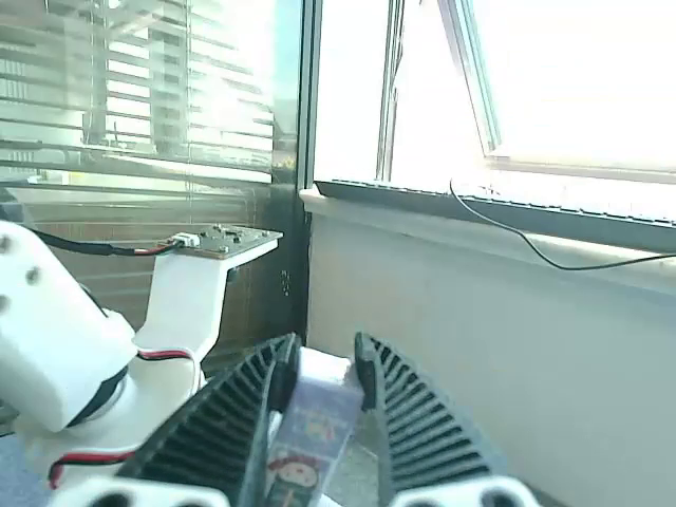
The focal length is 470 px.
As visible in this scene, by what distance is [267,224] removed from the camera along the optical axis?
719mm

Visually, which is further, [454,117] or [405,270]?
[454,117]

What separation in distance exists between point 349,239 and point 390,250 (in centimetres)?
8.3

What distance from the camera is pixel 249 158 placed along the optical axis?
0.686m

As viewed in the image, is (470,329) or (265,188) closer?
(470,329)

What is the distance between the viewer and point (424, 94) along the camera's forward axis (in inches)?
31.37

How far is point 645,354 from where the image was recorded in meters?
0.414

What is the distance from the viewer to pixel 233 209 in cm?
68.6

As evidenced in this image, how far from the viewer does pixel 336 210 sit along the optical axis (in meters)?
0.669

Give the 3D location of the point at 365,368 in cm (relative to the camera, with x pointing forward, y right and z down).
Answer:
(11.7, 0.4, 2.8)

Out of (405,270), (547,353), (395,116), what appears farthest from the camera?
(395,116)

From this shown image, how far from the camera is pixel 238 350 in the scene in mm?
741

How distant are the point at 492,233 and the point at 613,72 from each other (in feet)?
1.138

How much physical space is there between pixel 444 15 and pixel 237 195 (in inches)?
16.98

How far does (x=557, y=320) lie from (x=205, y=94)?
0.508 meters

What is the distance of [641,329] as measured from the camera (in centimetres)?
41.4

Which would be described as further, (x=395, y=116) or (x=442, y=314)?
(x=395, y=116)

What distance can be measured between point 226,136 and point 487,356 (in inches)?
17.48

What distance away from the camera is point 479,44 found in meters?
0.767

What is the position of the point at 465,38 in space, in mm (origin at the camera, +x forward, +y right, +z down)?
(758, 180, -342)

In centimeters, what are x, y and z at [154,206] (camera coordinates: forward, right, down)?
(61.6, -25.4, -6.1)

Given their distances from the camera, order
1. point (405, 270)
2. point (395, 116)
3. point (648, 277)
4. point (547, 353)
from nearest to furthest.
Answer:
1. point (648, 277)
2. point (547, 353)
3. point (405, 270)
4. point (395, 116)

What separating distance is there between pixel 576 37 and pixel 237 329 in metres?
0.646
